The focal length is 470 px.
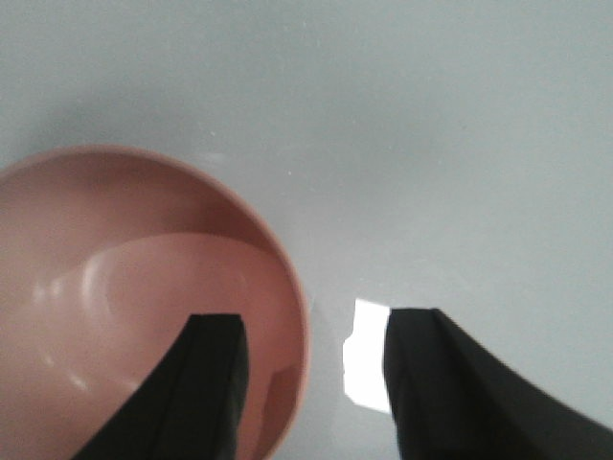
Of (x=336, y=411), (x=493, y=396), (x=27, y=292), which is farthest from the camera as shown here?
(x=336, y=411)

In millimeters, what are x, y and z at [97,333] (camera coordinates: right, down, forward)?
(-93, 51, 215)

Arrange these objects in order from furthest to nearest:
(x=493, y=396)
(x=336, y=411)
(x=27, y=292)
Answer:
1. (x=336, y=411)
2. (x=27, y=292)
3. (x=493, y=396)

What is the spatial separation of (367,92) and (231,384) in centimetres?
15.0

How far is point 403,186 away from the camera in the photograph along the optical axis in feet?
0.691

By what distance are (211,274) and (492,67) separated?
14.9 centimetres

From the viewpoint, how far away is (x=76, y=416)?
19.9cm

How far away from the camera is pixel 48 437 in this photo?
189 millimetres

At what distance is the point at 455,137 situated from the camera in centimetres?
20.7

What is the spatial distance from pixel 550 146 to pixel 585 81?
0.030m

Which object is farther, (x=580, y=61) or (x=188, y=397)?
(x=580, y=61)

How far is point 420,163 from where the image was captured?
8.24 inches

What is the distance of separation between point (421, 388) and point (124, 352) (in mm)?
167

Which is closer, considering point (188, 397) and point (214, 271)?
point (188, 397)

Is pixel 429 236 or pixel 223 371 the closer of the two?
pixel 223 371

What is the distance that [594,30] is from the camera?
0.198 meters

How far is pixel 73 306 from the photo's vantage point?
0.684 feet

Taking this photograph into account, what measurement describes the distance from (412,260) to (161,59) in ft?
0.465

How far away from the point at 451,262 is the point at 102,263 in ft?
0.500

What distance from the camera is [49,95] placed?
0.694 feet

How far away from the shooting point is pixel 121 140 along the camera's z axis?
211 millimetres

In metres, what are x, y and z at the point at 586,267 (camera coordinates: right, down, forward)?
(0.126, 0.022, 0.212)

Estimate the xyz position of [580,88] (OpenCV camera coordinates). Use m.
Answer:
(0.117, -0.055, 0.202)
